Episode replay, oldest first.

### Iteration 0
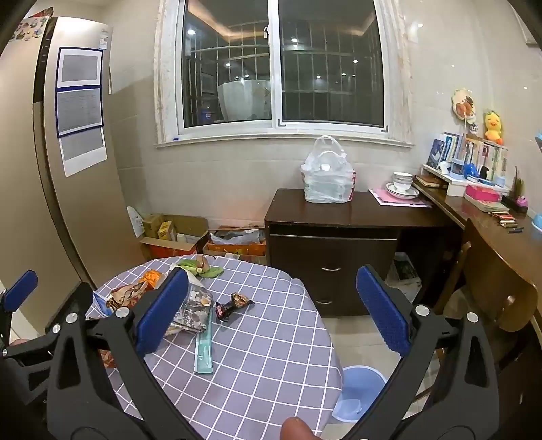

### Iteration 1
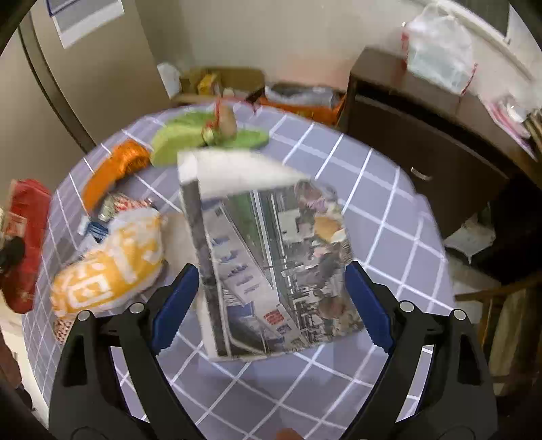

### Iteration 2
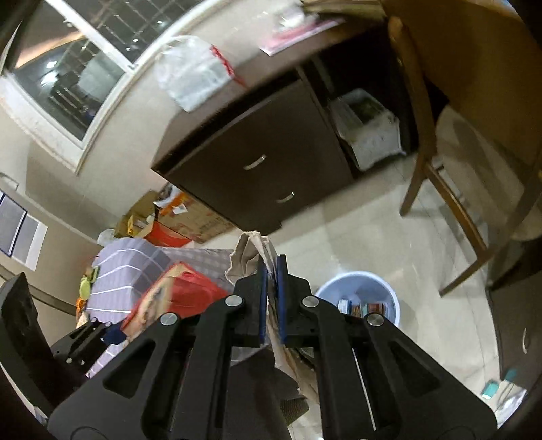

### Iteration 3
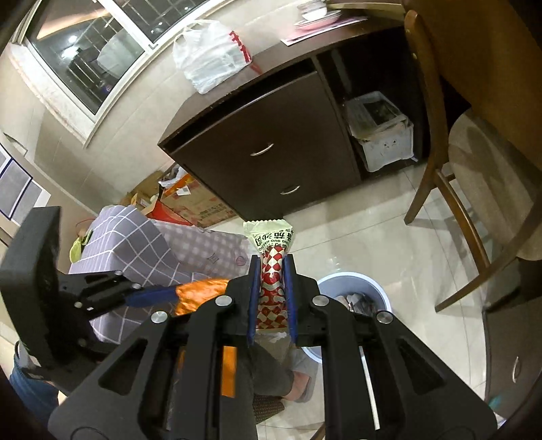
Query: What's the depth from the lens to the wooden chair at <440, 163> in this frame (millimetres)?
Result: 395 mm
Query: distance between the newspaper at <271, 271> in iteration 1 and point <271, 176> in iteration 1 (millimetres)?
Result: 58 mm
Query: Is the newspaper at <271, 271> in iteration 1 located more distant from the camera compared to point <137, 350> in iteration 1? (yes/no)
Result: yes
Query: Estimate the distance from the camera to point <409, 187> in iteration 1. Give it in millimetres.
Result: 167 mm
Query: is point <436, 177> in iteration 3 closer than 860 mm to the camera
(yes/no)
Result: yes
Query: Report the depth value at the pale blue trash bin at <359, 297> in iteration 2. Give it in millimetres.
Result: 610 mm
